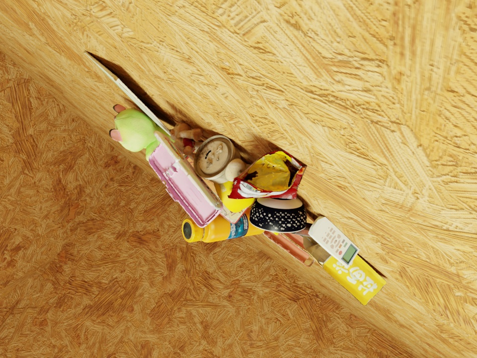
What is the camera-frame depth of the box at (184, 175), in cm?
94.8
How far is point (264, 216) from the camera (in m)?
1.29
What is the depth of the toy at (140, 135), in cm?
123.8
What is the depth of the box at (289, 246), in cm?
134.6
